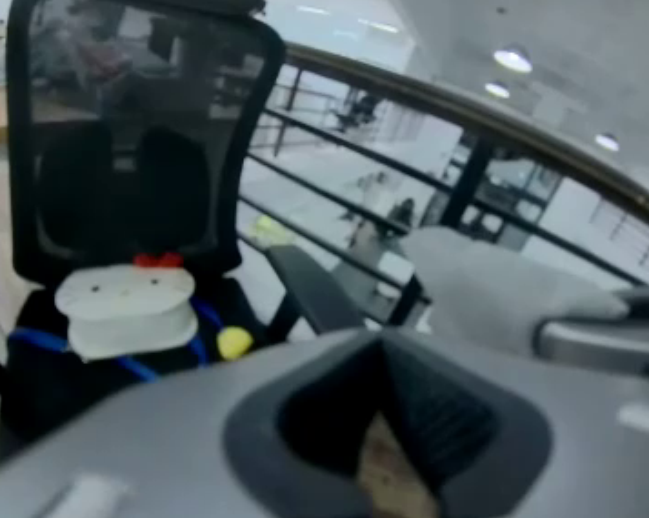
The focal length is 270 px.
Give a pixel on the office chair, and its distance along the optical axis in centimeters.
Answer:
[126, 122], 39.3 centimeters

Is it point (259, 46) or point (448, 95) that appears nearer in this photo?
point (259, 46)

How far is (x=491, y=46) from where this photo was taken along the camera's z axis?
283.3 cm

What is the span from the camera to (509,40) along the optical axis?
2.609 metres

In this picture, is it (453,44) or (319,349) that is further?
(453,44)

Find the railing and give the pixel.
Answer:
[519,139]

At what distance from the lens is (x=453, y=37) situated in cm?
309.4

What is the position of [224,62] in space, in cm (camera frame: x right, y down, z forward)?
(-20.3, -35.2, 42.2)

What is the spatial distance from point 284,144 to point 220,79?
7.420ft

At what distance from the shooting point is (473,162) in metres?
0.586

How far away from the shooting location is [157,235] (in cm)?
51.4

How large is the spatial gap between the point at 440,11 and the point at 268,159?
13.634 ft

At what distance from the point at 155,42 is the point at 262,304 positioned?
0.636 metres

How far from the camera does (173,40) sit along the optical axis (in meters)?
0.365

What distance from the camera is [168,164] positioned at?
46.1 cm

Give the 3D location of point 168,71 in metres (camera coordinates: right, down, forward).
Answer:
(-0.292, -0.308, 0.388)

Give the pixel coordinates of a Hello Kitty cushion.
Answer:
(126, 304)

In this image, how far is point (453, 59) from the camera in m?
3.468

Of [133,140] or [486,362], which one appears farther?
[133,140]

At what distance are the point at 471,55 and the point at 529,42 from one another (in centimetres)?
101.2
